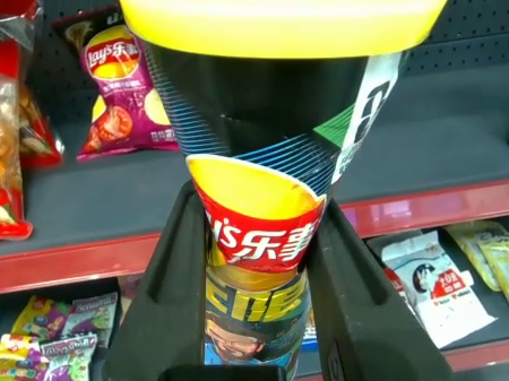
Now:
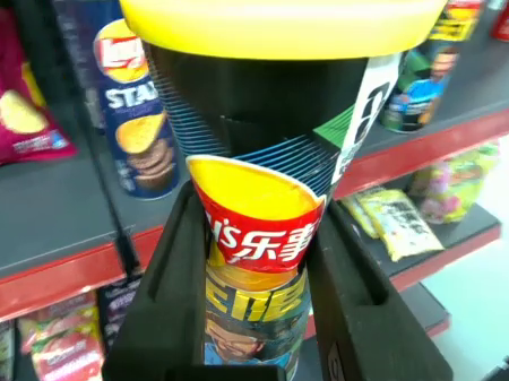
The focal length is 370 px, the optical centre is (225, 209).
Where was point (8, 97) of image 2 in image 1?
[154, 93]
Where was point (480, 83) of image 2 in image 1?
out of view
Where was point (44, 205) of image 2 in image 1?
[167, 185]
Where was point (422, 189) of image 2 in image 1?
out of view
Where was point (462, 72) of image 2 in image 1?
out of view
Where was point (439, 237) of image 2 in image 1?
out of view
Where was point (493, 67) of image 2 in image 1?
out of view
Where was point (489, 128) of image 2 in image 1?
out of view
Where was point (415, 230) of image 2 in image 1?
out of view
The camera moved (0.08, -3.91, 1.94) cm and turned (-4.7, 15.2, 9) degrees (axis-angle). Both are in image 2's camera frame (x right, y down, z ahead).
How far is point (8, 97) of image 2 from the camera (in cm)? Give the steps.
Same point in image 1: (154, 93)
Lens distortion: small
With the camera's turn undone = (154, 93) rotated by (4.7, -15.2, -9) degrees = (17, 68)
Shift in y = 68 - 97 = -29 px
Pixels from centre = 68 - 209 = -141 px
Depth = (focal length * move down - pixels from centre * move ahead) / shift = (370 * (-3.91) - (-141) * 1.94) / (-29) = (-1446.7 - (-273.54)) / (-29) = -1173.16 / (-29) = 40.5 cm
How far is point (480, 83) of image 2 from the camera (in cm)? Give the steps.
Same point in image 1: out of view, so can't triangulate
Estimated depth: about 55.7 cm
